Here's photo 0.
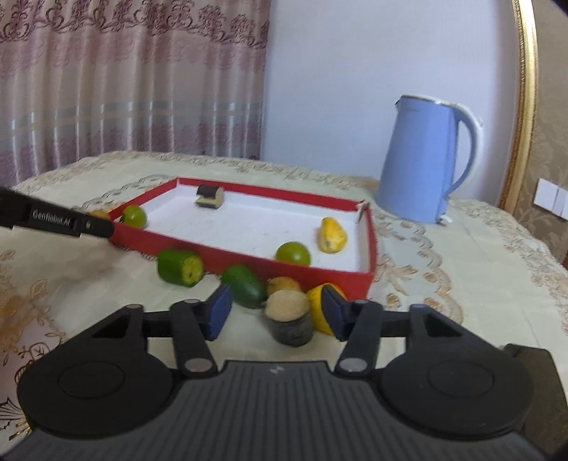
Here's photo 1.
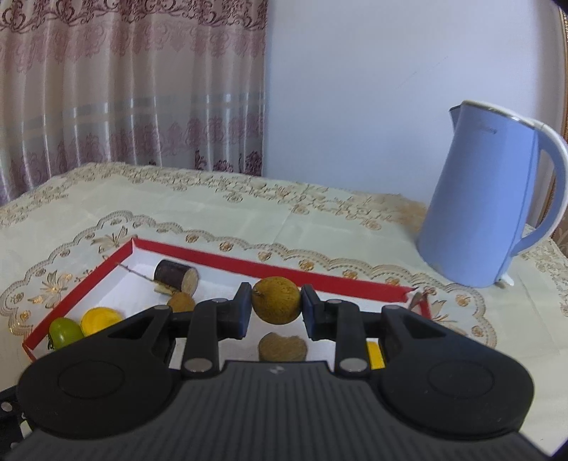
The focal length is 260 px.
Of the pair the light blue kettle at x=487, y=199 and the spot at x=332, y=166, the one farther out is the spot at x=332, y=166.
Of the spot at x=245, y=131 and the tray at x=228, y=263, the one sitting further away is the spot at x=245, y=131.
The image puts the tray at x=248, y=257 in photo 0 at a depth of 236mm.
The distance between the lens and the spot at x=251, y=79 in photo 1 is 1127mm.
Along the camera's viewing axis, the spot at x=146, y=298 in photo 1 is 239mm out.
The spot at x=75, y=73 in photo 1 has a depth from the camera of 593mm.
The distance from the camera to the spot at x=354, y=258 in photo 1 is 324mm.
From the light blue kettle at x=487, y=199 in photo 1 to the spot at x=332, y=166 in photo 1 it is 919mm.
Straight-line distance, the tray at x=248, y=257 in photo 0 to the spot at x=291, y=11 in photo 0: 1437mm.
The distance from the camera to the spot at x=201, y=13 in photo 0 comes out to 883mm.
